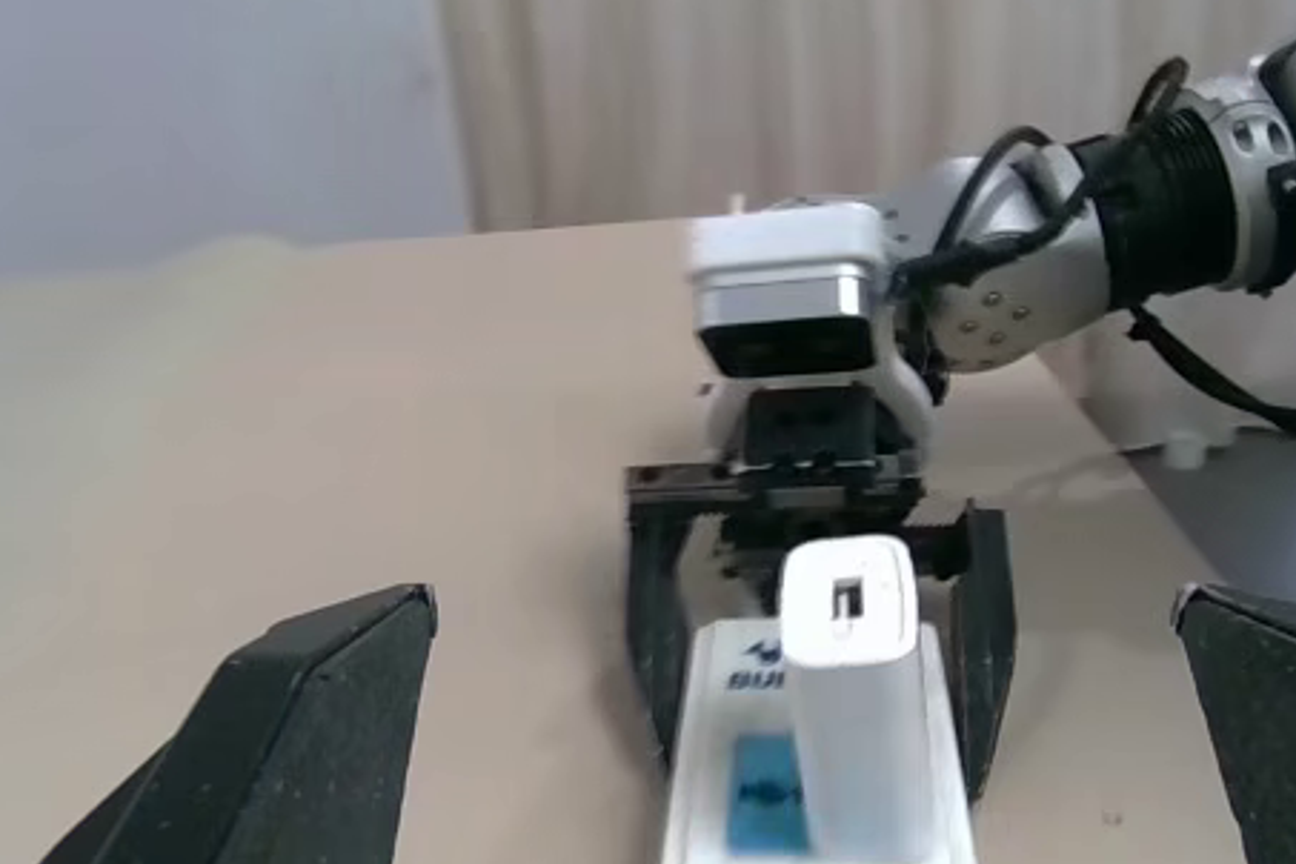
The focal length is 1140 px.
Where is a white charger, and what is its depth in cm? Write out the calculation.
Pixel: (848, 590)
Opposite edges: (842, 537), (868, 863)
Span in pixels = sqrt((868 - 842)^2 + (863 - 537)^2) = 327 px
True span: about 6.0 cm
Distance = focal length * true span / span in pixels = 1140 * 6.0 / 327 = 20.9 cm
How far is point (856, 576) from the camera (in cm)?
19.9
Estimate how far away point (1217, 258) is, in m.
0.34
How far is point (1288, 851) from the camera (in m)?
0.09
